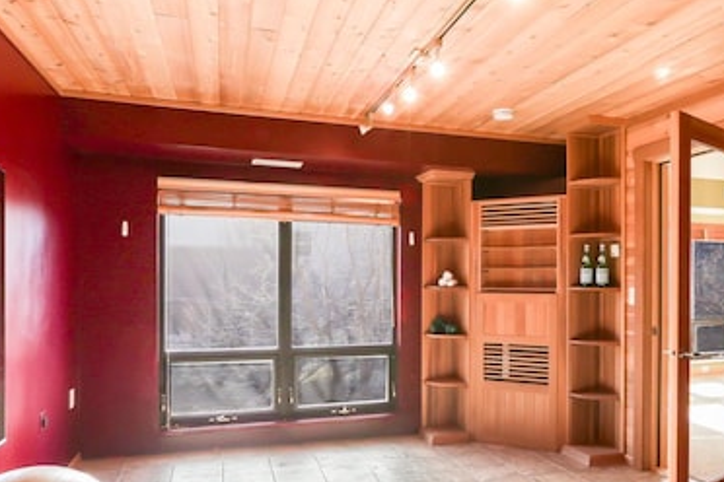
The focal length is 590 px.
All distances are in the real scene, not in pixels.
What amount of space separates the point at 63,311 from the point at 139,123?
1390 millimetres

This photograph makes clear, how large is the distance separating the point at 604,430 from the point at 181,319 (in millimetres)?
3516

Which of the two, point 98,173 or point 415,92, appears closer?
point 415,92

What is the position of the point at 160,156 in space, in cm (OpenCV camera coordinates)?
(-148, -61, 456)

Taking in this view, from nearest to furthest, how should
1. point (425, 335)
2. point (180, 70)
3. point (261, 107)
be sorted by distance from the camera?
point (180, 70) < point (261, 107) < point (425, 335)

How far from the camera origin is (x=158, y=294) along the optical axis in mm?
4751

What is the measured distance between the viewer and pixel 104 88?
3955 mm

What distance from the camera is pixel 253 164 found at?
189 inches

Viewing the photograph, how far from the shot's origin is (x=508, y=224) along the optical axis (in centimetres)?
485

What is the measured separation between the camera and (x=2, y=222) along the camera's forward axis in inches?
120

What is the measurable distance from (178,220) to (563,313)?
10.5ft

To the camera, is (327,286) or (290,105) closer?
(290,105)

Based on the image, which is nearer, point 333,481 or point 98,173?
point 333,481

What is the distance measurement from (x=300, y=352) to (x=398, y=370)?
2.87 feet

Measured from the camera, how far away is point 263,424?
4870 mm

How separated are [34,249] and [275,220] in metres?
1.85

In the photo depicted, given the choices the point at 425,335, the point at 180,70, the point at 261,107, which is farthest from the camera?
the point at 425,335

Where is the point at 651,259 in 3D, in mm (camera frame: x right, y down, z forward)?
(2050, 133, 3996)

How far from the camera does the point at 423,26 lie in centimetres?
286

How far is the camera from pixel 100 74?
3710mm

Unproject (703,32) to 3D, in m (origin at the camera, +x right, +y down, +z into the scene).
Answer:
(1.63, -0.99, 2.74)

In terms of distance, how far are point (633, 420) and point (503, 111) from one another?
2.43 metres

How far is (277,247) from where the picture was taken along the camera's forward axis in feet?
16.7
